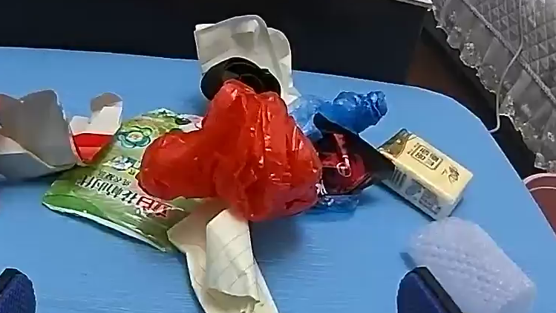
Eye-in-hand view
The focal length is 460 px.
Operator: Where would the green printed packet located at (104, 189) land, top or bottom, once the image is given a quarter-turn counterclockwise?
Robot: bottom
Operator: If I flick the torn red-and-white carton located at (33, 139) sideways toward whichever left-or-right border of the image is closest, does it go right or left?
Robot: left
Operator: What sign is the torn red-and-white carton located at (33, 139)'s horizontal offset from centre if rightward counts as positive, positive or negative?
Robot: negative
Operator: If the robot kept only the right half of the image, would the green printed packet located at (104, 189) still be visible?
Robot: no
